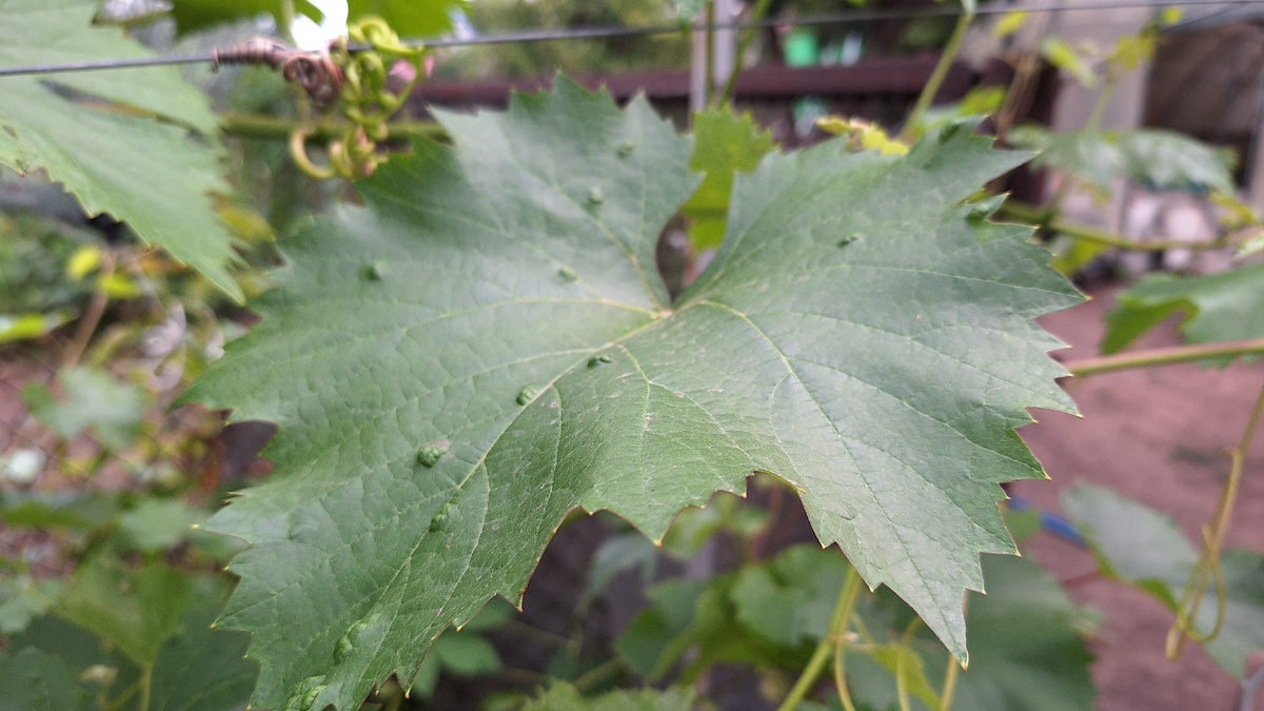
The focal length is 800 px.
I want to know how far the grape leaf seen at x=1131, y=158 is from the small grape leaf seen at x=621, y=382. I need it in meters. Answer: 0.261
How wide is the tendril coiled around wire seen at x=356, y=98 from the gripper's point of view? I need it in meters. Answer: 0.022
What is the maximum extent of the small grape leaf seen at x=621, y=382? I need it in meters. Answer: 0.137
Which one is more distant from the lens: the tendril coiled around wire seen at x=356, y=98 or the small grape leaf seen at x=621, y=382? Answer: tendril coiled around wire
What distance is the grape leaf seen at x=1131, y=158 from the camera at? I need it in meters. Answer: 0.293
